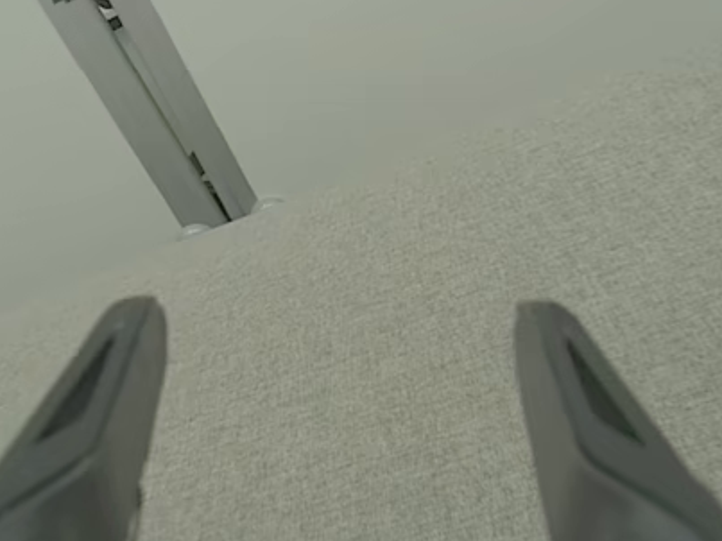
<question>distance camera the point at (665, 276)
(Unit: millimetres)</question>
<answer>I'd estimate 299 millimetres.</answer>
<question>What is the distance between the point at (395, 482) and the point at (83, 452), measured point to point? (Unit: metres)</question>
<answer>Somewhere around 0.198 metres.</answer>
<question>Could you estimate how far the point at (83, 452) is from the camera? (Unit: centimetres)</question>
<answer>Maybe 8.1 centimetres.</answer>
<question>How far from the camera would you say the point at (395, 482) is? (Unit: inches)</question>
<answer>It's 10.6 inches away.</answer>
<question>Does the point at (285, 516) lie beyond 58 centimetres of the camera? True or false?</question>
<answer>False.</answer>
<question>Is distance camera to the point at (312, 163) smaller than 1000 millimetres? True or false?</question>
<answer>True.</answer>
